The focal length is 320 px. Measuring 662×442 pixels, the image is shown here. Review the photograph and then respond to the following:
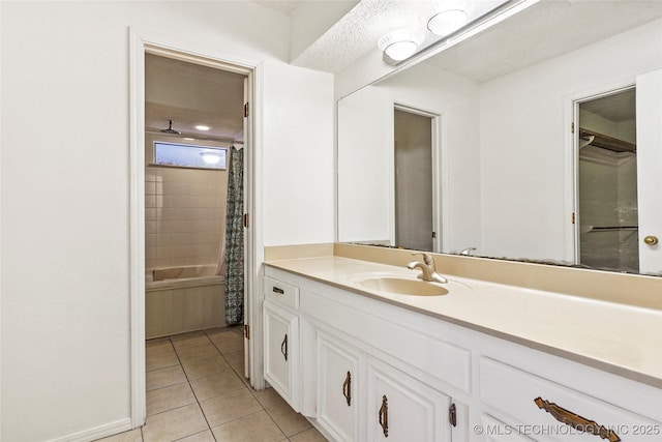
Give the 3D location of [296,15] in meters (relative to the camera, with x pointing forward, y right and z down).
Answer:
(2.09, -0.22, -1.33)

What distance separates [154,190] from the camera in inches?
154

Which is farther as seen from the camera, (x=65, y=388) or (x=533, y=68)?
(x=65, y=388)

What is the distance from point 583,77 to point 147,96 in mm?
3150

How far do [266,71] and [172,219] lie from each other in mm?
2681

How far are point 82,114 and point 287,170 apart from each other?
1.09 m

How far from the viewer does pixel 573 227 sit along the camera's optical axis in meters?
1.16

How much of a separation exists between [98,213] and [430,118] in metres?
1.76

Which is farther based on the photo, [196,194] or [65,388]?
[196,194]

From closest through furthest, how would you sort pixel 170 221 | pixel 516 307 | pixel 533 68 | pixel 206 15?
pixel 516 307, pixel 533 68, pixel 206 15, pixel 170 221

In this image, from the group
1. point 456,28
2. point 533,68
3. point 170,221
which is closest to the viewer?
point 533,68

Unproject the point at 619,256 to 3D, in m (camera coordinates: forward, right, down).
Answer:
(1.05, 0.93, 0.11)

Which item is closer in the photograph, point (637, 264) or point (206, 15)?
point (637, 264)

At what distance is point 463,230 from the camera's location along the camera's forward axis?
1541mm

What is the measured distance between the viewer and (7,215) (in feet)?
4.72

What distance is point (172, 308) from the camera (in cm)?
304

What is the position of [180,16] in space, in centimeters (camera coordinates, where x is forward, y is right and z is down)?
(179, -83, -113)

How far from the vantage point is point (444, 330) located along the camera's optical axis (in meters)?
0.91

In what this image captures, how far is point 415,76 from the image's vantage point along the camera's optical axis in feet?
5.78

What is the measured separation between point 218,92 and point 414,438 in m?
2.95

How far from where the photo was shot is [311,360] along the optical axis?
61.1 inches

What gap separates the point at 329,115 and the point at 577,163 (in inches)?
61.2

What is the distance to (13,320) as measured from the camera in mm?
1456
